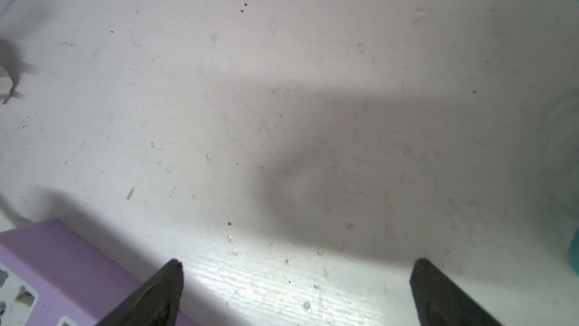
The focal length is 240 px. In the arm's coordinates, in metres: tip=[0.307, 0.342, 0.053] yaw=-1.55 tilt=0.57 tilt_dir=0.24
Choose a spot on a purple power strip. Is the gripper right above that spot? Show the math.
Purple power strip: pixel (31, 279)
Going straight down, the gripper lands at: (306, 236)
Gap right in the image ≈ -0.140 m
Gap up in the image ≈ -0.015 m
Image right, in the arm's axes = (cos(yaw), sin(yaw)) = (cos(-1.55), sin(-1.55)) = (0.021, -1.000)
Image up, in the arm's axes = (-sin(yaw), cos(yaw)) = (1.000, 0.021)
Move = gap right × image right + gap up × image up = -0.140 × (0.021, -1.000) + (-0.015) × (1.000, 0.021) = (-0.018, 0.140) m
Goal = tip + move = (0.307, 0.342) + (-0.018, 0.140) = (0.289, 0.482) m
Distance to move = √((-0.018)² + 0.140²) = 0.141 m
Lined up (within 0.02 m)? 0.141 ≥ 0.02, so no
